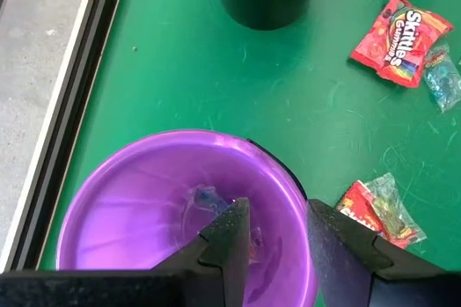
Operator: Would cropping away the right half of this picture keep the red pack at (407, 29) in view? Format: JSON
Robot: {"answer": "no"}
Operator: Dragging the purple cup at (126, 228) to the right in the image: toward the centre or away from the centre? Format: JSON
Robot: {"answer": "toward the centre"}
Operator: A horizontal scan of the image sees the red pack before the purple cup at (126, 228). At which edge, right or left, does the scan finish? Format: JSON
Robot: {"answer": "left"}
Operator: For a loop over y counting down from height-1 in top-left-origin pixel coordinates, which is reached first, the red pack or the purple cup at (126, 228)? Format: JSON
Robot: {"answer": "the purple cup"}
